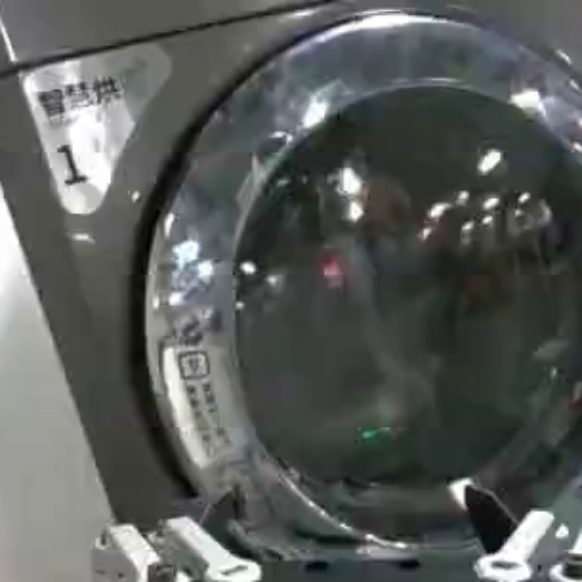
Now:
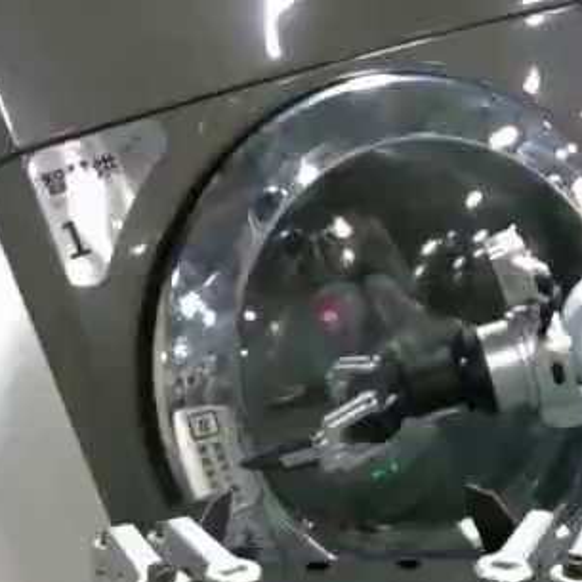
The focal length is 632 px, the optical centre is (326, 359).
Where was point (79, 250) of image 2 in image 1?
[74, 177]
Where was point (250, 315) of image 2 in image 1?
[248, 267]
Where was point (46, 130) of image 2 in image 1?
[46, 47]
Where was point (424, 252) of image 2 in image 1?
[433, 214]
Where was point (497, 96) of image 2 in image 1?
[519, 47]
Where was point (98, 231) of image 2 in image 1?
[95, 158]
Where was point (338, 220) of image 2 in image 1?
[346, 170]
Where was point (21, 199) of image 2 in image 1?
[17, 118]
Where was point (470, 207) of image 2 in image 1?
[484, 167]
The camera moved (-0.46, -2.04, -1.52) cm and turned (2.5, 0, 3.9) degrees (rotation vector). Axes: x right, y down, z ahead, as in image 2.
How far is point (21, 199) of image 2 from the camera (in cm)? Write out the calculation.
In image 1: (17, 118)
Lens distortion: small
With the camera's turn undone = (17, 118) rotated by (-2.5, 0, -3.9) degrees = (7, 170)
Shift in y = 170 - 199 = -29 px
Pixels from centre = 170 - 359 = -189 px
Depth = (focal length · move down - pixels from centre · move ahead) / shift = (632 · (-2.04) - (-189) · (-1.52)) / (-29) = (-1289.28 - 287.28) / (-29) = -1576.56 / (-29) = 54.4 cm
